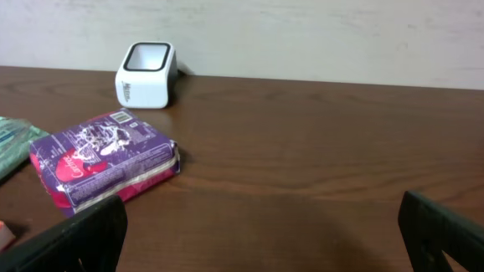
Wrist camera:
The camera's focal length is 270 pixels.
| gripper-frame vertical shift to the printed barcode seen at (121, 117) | Down 0.071 meters |
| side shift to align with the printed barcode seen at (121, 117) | Left 0.178 meters |
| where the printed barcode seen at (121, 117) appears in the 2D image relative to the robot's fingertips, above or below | Above |
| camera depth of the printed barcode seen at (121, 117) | 0.350 meters |
